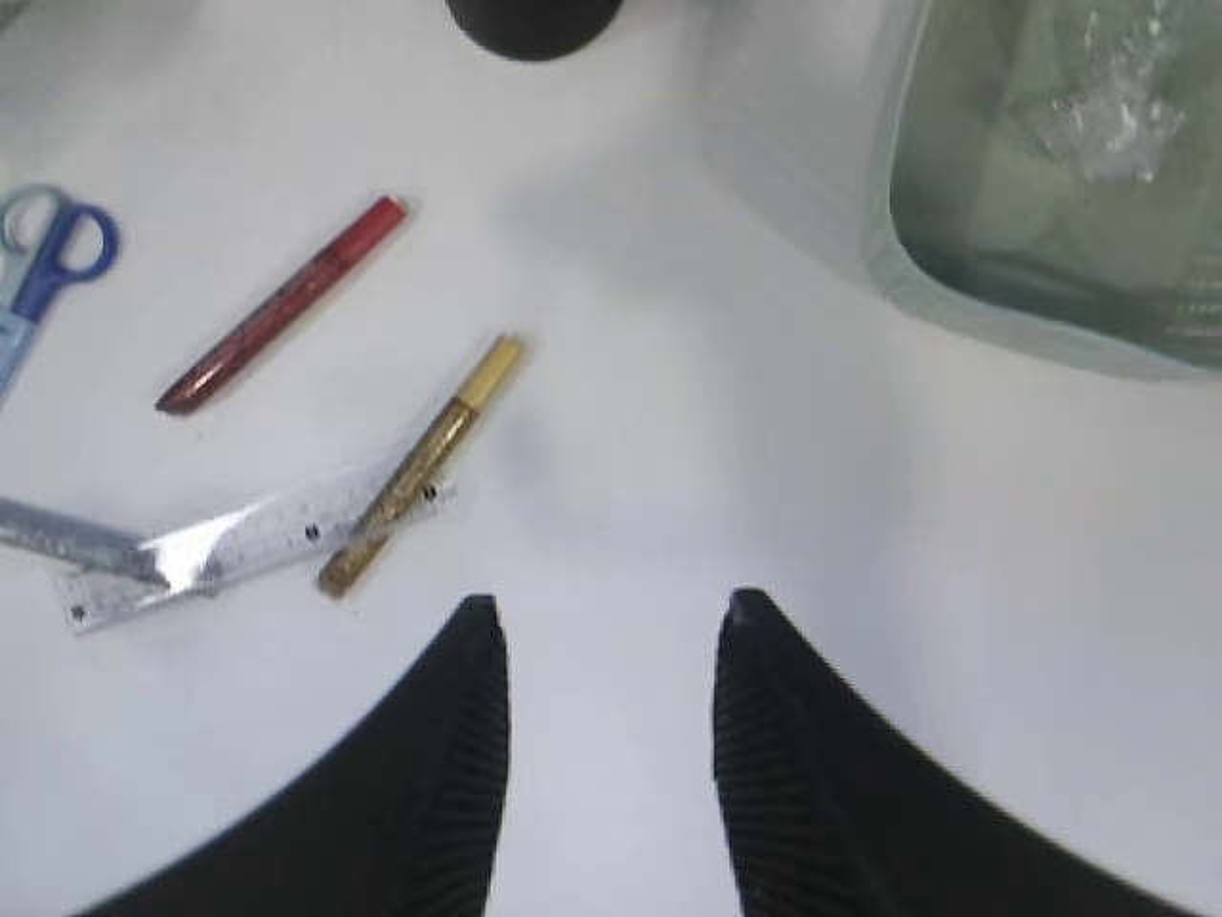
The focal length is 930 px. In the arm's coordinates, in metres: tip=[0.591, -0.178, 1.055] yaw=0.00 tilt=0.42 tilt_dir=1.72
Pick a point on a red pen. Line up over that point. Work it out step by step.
Red pen: at (363, 237)
Going straight down, the gripper lands at: (637, 476)
Gap right in the image ≈ -0.113 m
Gap up in the image ≈ 0.099 m
Image right, in the arm's axes = (cos(yaw), sin(yaw)) = (cos(0.00), sin(0.00)) = (1.000, 0.000)
Image up, in the arm's axes = (-sin(yaw), cos(yaw)) = (0.000, 1.000)
Move = gap right · image right + gap up · image up = -0.113 · (1.000, 0.000) + 0.099 · (0.000, 1.000) = (-0.113, 0.099) m
New position = tip + move = (0.591, -0.178) + (-0.113, 0.099) = (0.478, -0.079) m
Length of the move = √((-0.113)² + 0.099²) = 0.150 m
Lined up already (within 0.02 m)? 0.150 ≥ 0.02, so no
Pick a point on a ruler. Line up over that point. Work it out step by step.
Ruler: at (291, 526)
Going straight down, the gripper lands at: (637, 476)
Gap right in the image ≈ -0.143 m
Gap up in the image ≈ -0.020 m
Image right, in the arm's axes = (cos(yaw), sin(yaw)) = (cos(0.00), sin(0.00)) = (1.000, 0.000)
Image up, in the arm's axes = (-sin(yaw), cos(yaw)) = (0.000, 1.000)
Move = gap right · image right + gap up · image up = -0.143 · (1.000, 0.000) + (-0.020) · (0.000, 1.000) = (-0.143, -0.020) m
New position = tip + move = (0.591, -0.178) + (-0.143, -0.020) = (0.448, -0.198) m
Length of the move = √((-0.143)² + (-0.020)²) = 0.144 m
Lined up already (within 0.02 m)? 0.144 ≥ 0.02, so no
